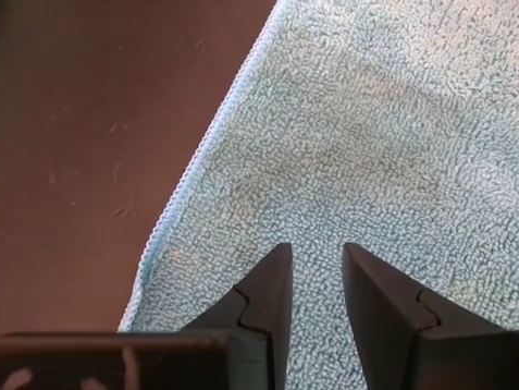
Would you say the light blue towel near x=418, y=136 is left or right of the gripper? Right.
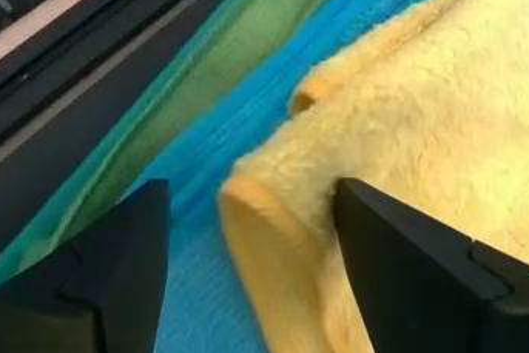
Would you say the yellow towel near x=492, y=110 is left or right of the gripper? Right.
